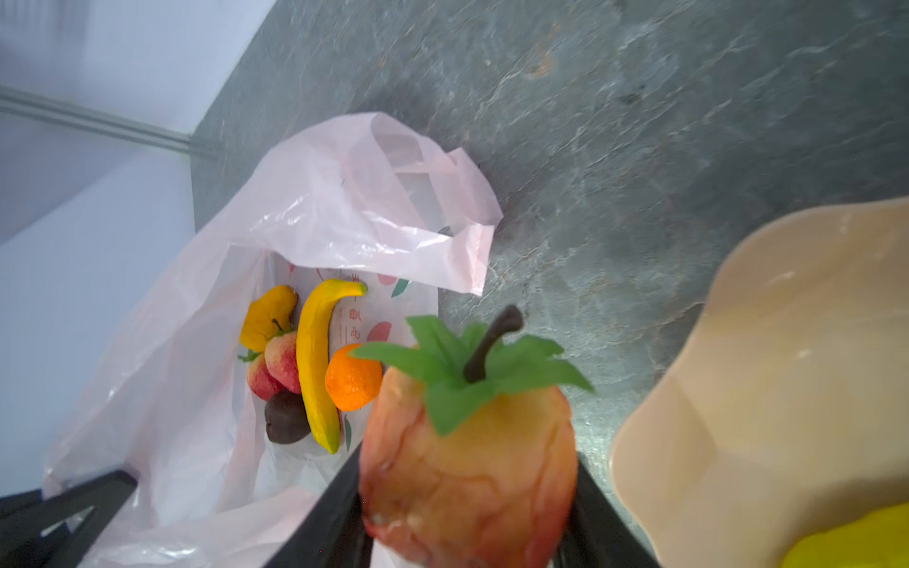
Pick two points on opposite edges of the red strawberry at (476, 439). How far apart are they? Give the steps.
True span ≈ 4.7 cm
Opposite edges: (362, 444), (573, 435)
Apparent span = √((573 - 362)² + (444 - 435)²) = 211 px
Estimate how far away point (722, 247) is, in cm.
16.6
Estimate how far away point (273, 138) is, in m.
0.432
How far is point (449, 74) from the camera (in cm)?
25.9
